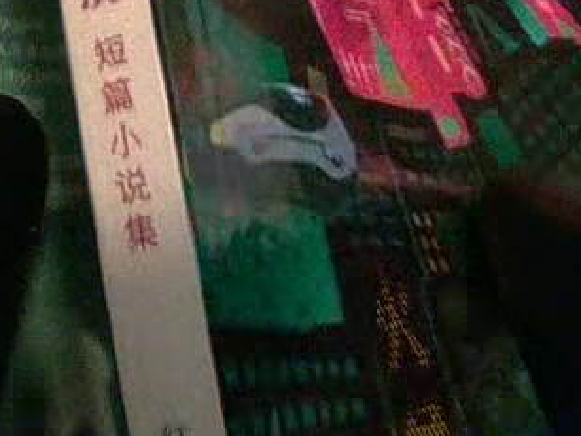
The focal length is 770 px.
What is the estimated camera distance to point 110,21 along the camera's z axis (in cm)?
7.7

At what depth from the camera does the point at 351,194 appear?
3.74 inches

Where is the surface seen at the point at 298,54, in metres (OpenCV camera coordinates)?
(0.001, -0.020, 0.096)

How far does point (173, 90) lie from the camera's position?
7.8cm

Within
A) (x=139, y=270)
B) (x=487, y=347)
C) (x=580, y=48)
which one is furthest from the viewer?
(x=580, y=48)

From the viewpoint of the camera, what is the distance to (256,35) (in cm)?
9.1

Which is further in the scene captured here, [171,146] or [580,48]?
[580,48]

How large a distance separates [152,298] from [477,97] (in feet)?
0.21

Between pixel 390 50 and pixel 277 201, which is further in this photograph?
pixel 390 50

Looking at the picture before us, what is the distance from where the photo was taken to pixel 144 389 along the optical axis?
2.97 inches

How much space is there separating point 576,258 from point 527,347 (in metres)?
0.02

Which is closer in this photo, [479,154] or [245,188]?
[245,188]

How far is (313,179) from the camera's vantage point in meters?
0.09

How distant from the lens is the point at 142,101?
7.7cm

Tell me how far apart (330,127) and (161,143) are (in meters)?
0.03

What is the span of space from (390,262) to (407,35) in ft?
0.12

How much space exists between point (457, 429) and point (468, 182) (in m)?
0.03

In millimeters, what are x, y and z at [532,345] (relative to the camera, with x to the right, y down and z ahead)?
(28, 15, 97)

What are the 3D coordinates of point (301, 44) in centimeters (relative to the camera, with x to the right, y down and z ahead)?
(0.1, -2.2, 9.8)

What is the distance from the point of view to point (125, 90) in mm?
77

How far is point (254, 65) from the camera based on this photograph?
3.51 inches

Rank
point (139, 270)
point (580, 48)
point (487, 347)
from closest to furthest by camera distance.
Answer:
1. point (139, 270)
2. point (487, 347)
3. point (580, 48)
